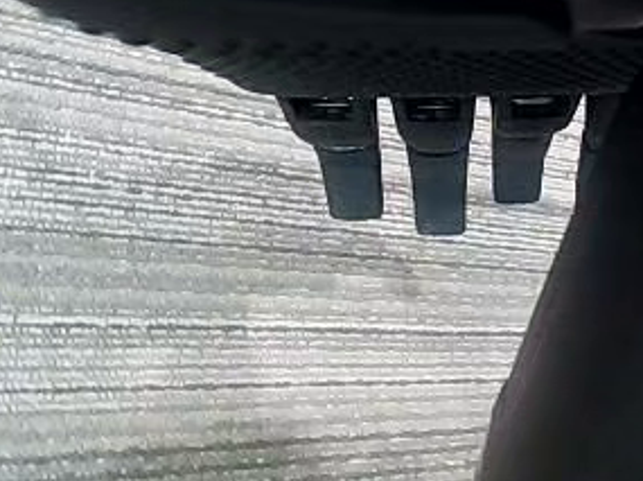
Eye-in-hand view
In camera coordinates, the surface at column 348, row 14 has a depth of 66 mm.
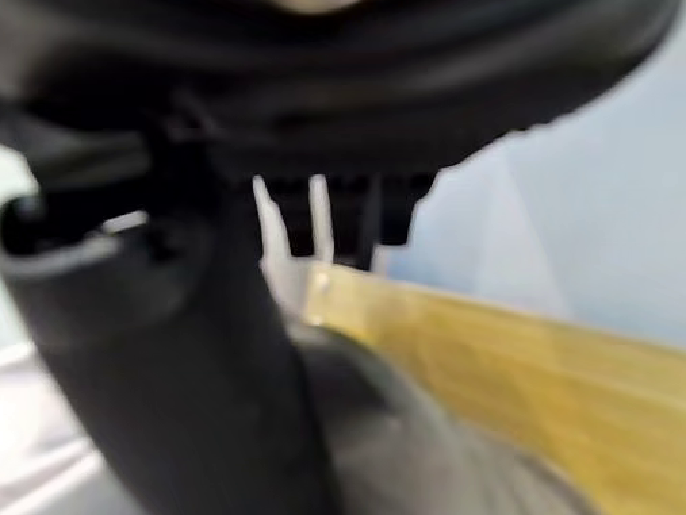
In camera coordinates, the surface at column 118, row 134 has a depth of 54 mm.
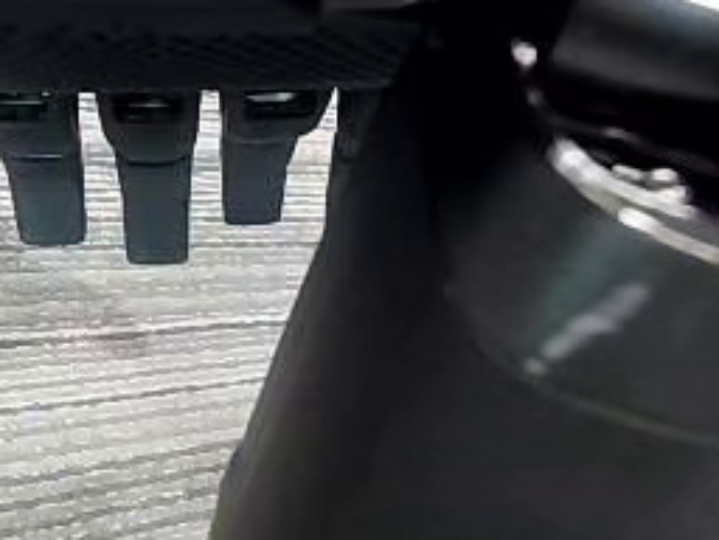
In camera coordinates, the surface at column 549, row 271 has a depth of 54 mm.
